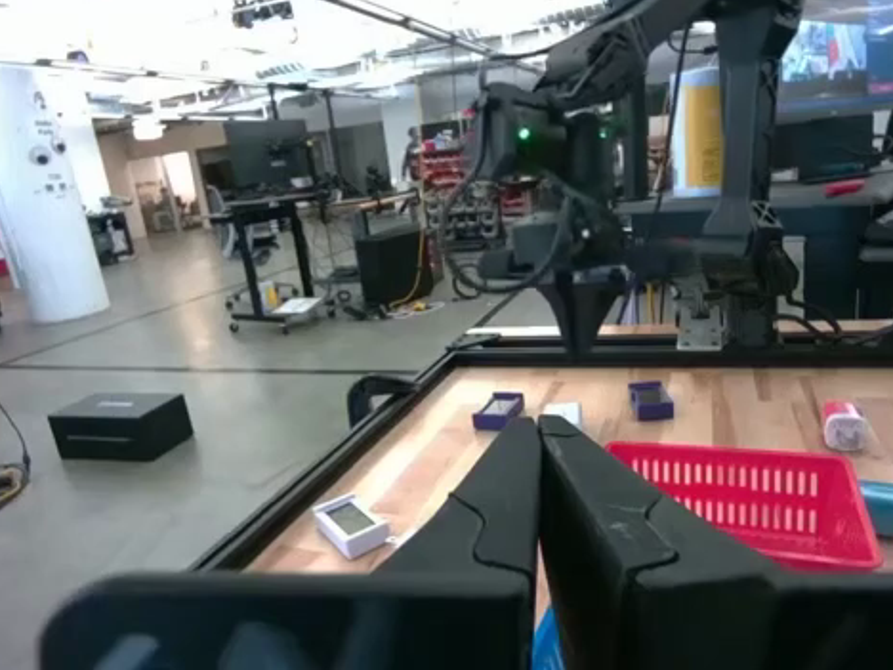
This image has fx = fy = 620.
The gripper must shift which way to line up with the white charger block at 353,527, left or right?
Left.
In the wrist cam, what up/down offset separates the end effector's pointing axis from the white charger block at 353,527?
9.2 inches down.
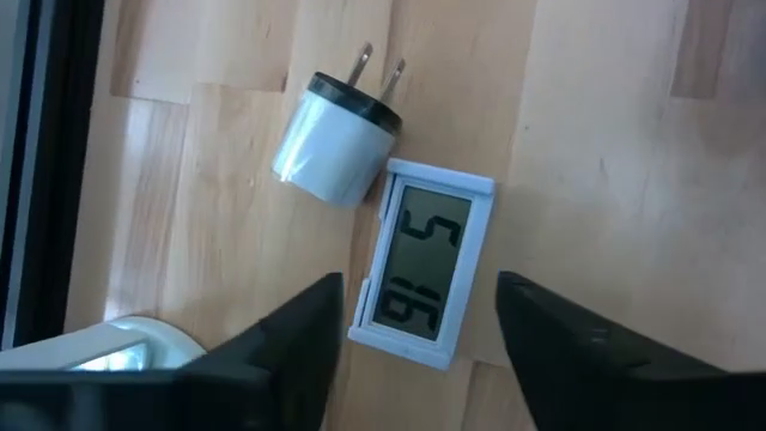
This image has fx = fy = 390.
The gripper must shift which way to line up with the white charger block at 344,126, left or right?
Left.
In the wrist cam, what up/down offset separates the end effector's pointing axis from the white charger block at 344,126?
1.7 inches up.
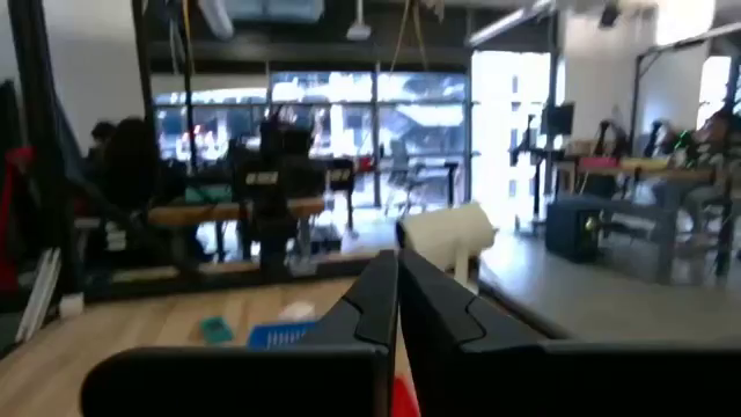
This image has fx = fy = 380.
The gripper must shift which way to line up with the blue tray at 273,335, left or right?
Left.
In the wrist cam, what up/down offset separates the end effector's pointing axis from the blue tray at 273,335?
10.3 inches down.
